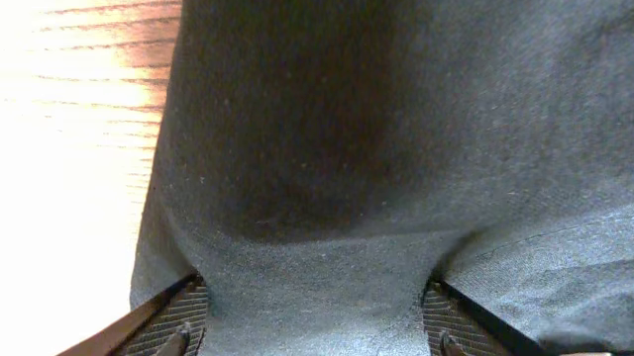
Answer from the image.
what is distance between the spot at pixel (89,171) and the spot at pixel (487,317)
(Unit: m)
roughly 0.151 m
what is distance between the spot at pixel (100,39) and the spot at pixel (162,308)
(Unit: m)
roughly 0.088 m
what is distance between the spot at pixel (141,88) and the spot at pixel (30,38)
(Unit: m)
roughly 0.035 m
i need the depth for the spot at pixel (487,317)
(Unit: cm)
roughly 6.8 cm
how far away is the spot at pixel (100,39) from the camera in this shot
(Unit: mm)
roughly 102 mm
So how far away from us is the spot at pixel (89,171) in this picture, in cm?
roughly 13.4 cm
